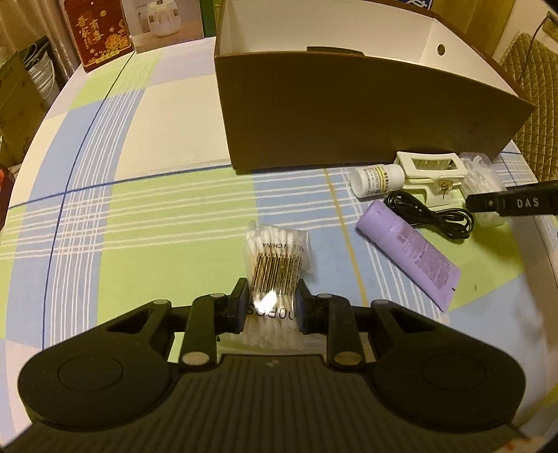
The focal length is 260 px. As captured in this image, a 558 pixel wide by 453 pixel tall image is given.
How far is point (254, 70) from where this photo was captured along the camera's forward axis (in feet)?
0.475

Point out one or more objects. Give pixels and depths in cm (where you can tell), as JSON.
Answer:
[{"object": "quilted chair", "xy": [537, 70]}, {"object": "open-topped cardboard box", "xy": [348, 115], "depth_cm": 18.6}]

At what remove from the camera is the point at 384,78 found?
0.152m

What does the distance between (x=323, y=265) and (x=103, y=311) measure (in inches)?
7.38

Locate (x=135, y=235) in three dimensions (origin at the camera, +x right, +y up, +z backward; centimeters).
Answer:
(-12.2, -1.2, -20.9)

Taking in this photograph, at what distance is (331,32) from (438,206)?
302 millimetres

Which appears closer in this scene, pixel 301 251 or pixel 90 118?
pixel 301 251

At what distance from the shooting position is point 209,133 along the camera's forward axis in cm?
26.4

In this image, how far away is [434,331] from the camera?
2.53 inches

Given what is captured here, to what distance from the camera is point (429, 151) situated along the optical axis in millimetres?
231

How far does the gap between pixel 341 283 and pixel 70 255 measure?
0.250 meters

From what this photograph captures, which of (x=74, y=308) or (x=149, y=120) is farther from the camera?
(x=149, y=120)

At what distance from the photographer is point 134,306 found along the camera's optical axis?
0.588 feet

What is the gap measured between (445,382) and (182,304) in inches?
7.06

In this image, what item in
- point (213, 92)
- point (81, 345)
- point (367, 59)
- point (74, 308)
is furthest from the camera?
point (213, 92)

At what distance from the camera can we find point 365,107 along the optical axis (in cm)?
17.7

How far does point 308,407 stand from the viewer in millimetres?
44

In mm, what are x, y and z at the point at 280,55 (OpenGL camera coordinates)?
(5, 101, -136)
